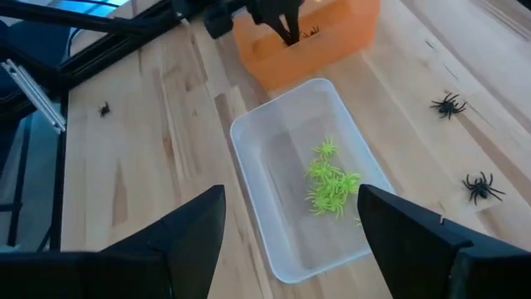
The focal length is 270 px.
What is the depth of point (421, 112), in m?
0.314
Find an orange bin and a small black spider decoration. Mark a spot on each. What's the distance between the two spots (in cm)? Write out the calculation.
Orange bin: at (279, 63), depth ≈ 35.3 cm
Small black spider decoration: at (446, 106), depth ≈ 30.6 cm
Offset in the image plane ≈ 20.1 cm
Depth offset = 35.3 − 30.6 = 4.7 cm
Distance = √(offset in the image plane² + depth offset²) = √(20.1² + 4.7²) = 20.6 cm
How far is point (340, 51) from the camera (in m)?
0.367
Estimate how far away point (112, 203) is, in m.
0.420
